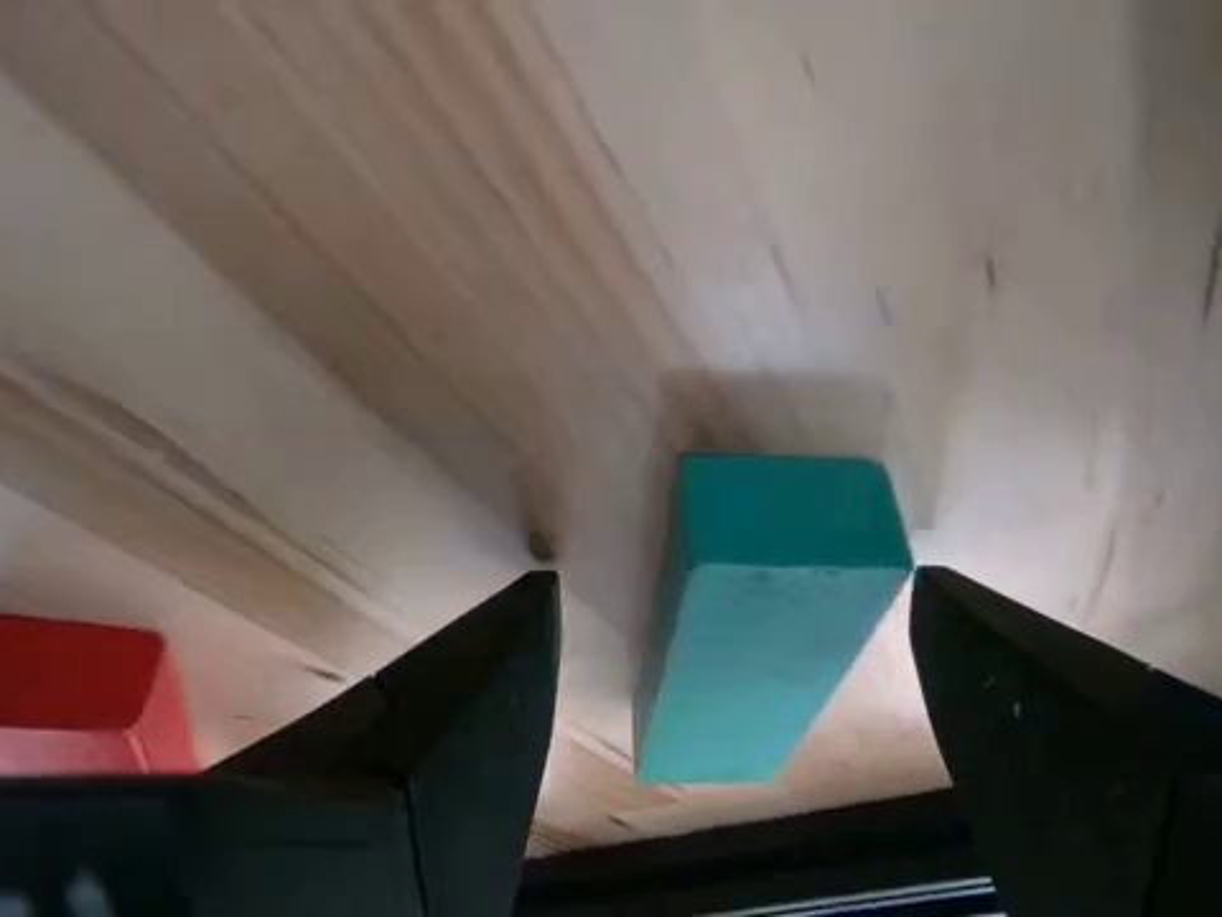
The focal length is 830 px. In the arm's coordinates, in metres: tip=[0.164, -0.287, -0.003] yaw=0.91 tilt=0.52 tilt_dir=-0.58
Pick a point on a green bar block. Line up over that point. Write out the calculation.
Green bar block: pixel (767, 607)
Where the gripper would land: (746, 601)
Gap right in the picture ≈ -0.001 m
Gap up in the picture ≈ 0.016 m
Picture right, in the arm's axes = (cos(yaw), sin(yaw)) = (cos(0.91), sin(0.91)) = (0.614, 0.790)
Picture up, in the arm's axes = (-sin(yaw), cos(yaw)) = (-0.790, 0.614)
Move = gap right × picture right + gap up × picture up = -0.001 × (0.614, 0.790) + 0.016 × (-0.790, 0.614) = (-0.013, 0.009) m
Goal = tip + move = (0.164, -0.287) + (-0.013, 0.009) = (0.151, -0.278) m
Length of the move = √((-0.013)² + 0.009²) = 0.016 m
Lined up to begin with (within 0.02 m)? 0.016 < 0.02, so yes
